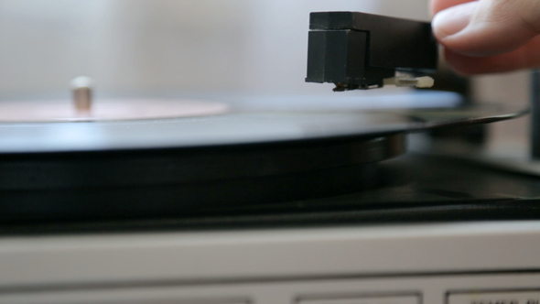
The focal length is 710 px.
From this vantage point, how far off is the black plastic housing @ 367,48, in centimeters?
Roughly 20.0 centimeters.
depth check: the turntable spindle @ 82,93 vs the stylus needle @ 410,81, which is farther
The turntable spindle is deeper.
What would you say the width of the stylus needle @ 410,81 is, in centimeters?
I'd say 0.3 centimeters.
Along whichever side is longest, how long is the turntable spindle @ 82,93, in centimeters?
Approximately 1.5 centimeters.
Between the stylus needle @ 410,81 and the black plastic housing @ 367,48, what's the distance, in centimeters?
That's roughly 2.0 centimeters.
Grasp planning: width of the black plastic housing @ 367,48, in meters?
About 0.021 meters.
